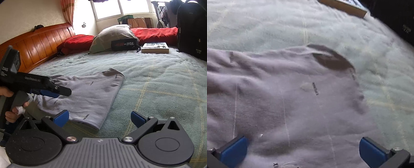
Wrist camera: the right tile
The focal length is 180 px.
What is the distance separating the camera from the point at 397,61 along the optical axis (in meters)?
0.454

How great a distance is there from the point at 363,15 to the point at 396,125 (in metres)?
0.472

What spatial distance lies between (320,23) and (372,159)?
35.5cm

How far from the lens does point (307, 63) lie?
0.259 m

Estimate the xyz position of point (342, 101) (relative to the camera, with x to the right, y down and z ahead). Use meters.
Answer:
(0.042, 0.023, 0.239)

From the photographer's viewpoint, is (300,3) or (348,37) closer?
(348,37)

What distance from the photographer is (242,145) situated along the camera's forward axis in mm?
127

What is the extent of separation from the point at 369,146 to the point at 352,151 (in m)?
0.079

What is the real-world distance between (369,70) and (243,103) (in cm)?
26.0

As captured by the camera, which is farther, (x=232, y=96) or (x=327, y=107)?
(x=327, y=107)

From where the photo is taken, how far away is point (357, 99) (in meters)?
0.255

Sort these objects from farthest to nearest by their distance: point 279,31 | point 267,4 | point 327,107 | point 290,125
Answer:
point 267,4 → point 279,31 → point 327,107 → point 290,125

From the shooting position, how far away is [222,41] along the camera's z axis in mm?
241

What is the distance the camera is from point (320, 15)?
46.2 cm

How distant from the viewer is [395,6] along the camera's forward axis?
27.37 inches

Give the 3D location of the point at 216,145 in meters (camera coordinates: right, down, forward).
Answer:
(-0.077, 0.050, 0.131)

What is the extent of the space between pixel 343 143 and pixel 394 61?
34.1 cm

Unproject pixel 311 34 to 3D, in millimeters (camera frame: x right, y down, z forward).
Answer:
(3, -98, 353)

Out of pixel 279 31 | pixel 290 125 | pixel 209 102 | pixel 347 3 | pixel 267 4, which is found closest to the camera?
pixel 209 102

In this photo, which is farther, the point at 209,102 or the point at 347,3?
the point at 347,3

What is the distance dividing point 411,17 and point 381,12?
0.136m

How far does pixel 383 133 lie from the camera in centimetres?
23.9

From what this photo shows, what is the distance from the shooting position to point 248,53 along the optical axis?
0.228 metres
